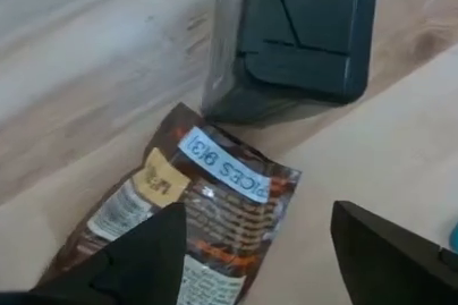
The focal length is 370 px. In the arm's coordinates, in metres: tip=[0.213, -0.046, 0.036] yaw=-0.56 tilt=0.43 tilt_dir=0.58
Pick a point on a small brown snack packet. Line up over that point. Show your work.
Small brown snack packet: at (227, 211)
Spot straight below the gripper: (250, 212)
Error right in the picture ≈ -0.008 m
Error up in the picture ≈ 0.001 m
Picture right, in the arm's axes = (cos(yaw), sin(yaw)) = (cos(-0.56), sin(-0.56)) = (0.847, -0.531)
Picture up, in the arm's axes = (-sin(yaw), cos(yaw)) = (0.531, 0.847)
Move = error right * picture right + error up * picture up = -0.008 * (0.847, -0.531) + 0.001 * (0.531, 0.847) = (-0.006, 0.005) m
Goal = tip + move = (0.213, -0.046) + (-0.006, 0.005) = (0.207, -0.041) m
Length of the move = sqrt((-0.006)^2 + 0.005^2) = 0.008 m
Already lined up (within 0.02 m)? 0.008 < 0.02, so yes
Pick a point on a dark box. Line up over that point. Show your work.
Dark box: at (291, 22)
Spot straight below the gripper: (250, 212)
Error right in the picture ≈ -0.004 m
Error up in the picture ≈ 0.045 m
Picture right, in the arm's axes = (cos(yaw), sin(yaw)) = (cos(-0.56), sin(-0.56)) = (0.847, -0.531)
Picture up, in the arm's axes = (-sin(yaw), cos(yaw)) = (0.531, 0.847)
Move = error right * picture right + error up * picture up = -0.004 * (0.847, -0.531) + 0.045 * (0.531, 0.847) = (0.021, 0.040) m
Goal = tip + move = (0.213, -0.046) + (0.021, 0.040) = (0.234, -0.006) m
Length of the move = sqrt(0.021^2 + 0.040^2) = 0.045 m
Already lined up (within 0.02 m)? 0.045 >= 0.02, so no
